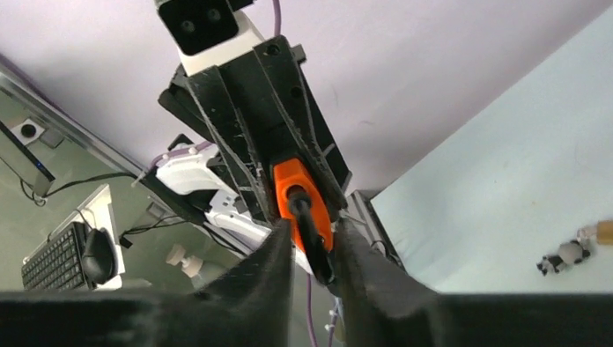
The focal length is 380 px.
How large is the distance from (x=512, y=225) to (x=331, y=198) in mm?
435

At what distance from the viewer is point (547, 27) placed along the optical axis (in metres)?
0.77

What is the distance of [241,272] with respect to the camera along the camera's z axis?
0.09m

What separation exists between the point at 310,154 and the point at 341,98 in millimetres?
590

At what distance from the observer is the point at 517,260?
19.77 inches

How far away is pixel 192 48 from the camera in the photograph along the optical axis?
252 millimetres

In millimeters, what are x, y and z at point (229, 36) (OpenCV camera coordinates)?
(-51, -91, 255)

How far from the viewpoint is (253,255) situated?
10.3cm

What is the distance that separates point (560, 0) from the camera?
0.75m

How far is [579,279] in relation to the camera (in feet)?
1.42

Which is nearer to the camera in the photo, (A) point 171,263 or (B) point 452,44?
(B) point 452,44

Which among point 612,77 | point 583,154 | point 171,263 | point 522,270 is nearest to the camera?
point 522,270

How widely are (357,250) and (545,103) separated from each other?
69.6 cm

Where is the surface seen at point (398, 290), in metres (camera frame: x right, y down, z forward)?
(0.019, 0.024, 0.077)

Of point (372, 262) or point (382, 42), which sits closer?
point (372, 262)

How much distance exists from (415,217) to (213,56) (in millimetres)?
539

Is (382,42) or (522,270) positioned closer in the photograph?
(522,270)

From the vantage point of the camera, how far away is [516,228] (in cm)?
53.4

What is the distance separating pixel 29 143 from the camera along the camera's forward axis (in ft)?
2.30

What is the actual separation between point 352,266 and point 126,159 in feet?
2.54

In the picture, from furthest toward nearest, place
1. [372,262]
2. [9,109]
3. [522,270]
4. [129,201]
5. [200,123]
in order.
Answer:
[129,201]
[9,109]
[522,270]
[200,123]
[372,262]

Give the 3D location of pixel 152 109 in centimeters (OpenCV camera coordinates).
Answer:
(-29.7, -12.3, 74.1)

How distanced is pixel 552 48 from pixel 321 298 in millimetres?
714
